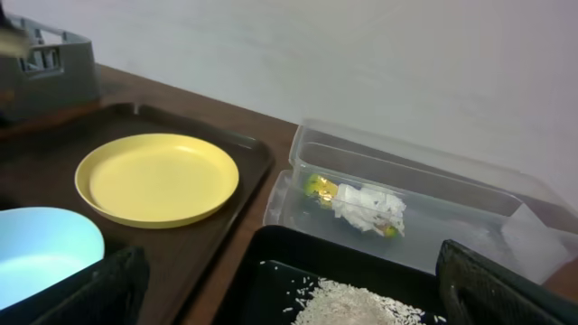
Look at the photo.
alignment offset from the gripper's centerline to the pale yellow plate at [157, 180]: Left 17 centimetres, down 11 centimetres.
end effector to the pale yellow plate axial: 26 centimetres.
